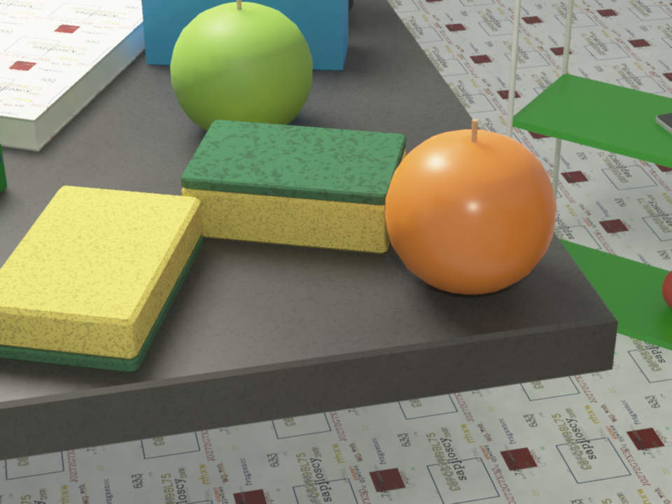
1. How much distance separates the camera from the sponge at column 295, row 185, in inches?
25.7 in
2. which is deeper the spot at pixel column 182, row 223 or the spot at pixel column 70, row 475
the spot at pixel column 70, row 475
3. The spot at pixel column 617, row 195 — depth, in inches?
94.1 in
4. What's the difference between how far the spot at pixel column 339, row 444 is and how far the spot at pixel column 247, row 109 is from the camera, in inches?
43.2 in
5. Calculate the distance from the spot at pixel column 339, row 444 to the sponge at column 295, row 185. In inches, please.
47.5 in
